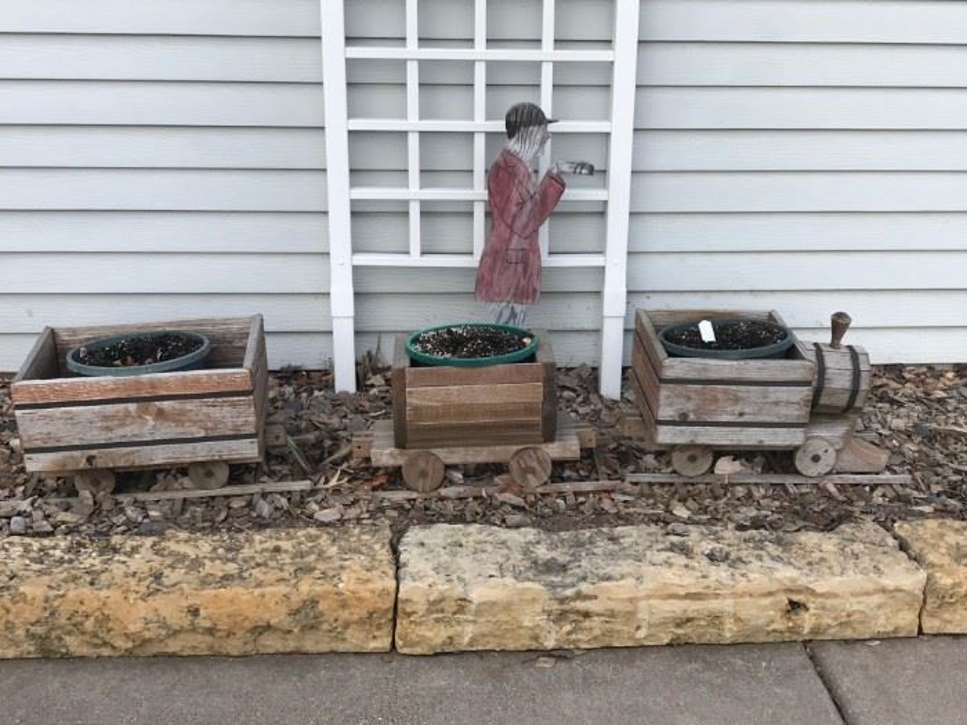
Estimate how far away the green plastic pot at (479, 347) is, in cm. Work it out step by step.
Edges: (405, 345), (537, 345)
Real size: about 38.8 cm
Size in pixels = 537 - 405 = 132 px
Focal length: about 960 px
Distance = focal length * real size / size in pixels = 960 * 38.8 / 132 = 282.2 cm
